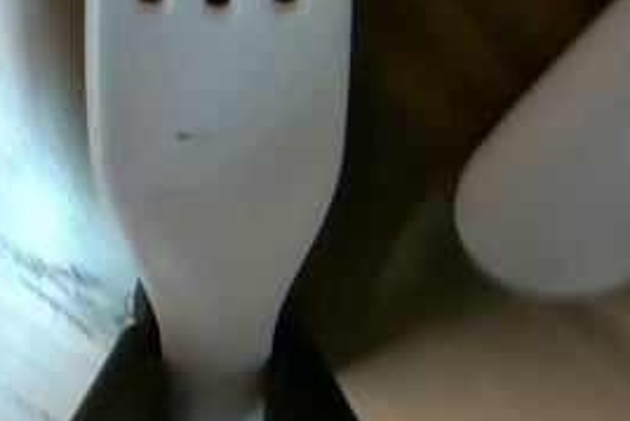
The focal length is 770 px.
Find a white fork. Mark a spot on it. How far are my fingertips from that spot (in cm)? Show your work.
Where the fingertips would meet: pixel (196, 370), depth: about 9.5 cm
White fork: pixel (212, 78), depth: about 7.2 cm
Ahead = object depth - fingertip depth = 7.2 - 9.5 = -2.3 cm
Right of the fingertips: about 0.2 cm
Down from the fingertips: about -3.6 cm
Distance = sqrt(ahead^2 + right^2 + down^2) = sqrt((-2.3)^2 + 0.2^2 + (-3.6)^2) = 4.3 cm
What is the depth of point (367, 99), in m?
0.08
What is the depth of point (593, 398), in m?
0.10
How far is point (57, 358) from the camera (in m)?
0.10
